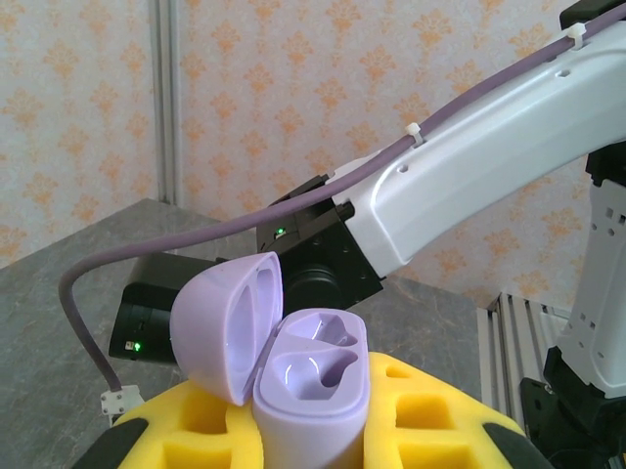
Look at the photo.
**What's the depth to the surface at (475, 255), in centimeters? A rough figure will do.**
70 centimeters

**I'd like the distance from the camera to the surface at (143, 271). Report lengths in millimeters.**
230 millimeters

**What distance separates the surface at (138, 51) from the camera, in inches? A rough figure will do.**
28 inches

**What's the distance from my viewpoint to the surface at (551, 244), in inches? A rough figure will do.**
25 inches

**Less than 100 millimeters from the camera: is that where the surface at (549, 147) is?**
No

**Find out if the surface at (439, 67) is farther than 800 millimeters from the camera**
No

